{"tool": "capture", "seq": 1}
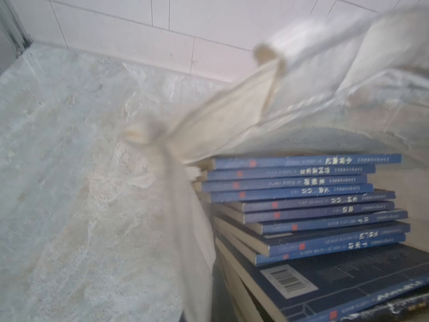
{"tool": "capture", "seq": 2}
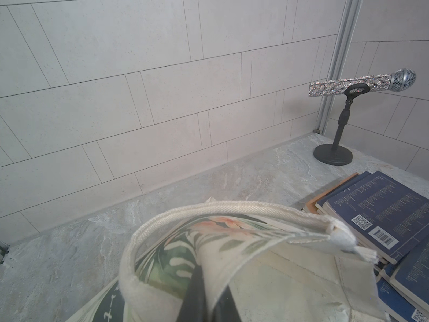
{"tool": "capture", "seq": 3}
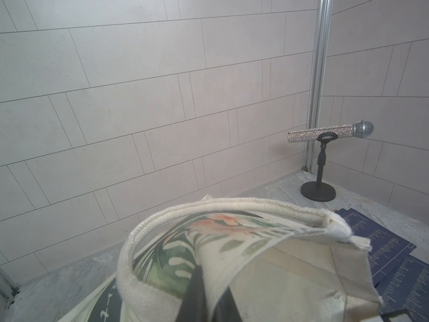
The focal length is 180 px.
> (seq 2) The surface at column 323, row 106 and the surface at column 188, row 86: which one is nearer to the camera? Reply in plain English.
The surface at column 188, row 86 is closer to the camera.
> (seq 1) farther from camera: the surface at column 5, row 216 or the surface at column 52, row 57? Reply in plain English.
The surface at column 52, row 57 lies farther out.
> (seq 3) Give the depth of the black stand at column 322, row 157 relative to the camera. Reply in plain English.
The depth is 65.1 cm.
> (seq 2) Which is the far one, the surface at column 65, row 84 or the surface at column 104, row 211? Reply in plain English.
The surface at column 104, row 211 is farther.
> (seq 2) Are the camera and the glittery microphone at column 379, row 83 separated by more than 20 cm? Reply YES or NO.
YES.
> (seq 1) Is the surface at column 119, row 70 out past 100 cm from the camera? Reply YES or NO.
NO.
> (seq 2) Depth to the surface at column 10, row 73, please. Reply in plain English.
I'd estimate 35.1 cm.
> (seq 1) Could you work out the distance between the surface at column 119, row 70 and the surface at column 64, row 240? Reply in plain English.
Straight line: 34.6 cm.
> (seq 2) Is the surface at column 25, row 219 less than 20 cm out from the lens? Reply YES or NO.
NO.
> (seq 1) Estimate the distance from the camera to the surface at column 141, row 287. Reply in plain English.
About 21.3 cm from the camera.
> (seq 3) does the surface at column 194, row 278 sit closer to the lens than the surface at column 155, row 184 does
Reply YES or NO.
YES.
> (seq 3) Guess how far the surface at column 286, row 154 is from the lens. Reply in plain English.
Close to 82.0 cm.
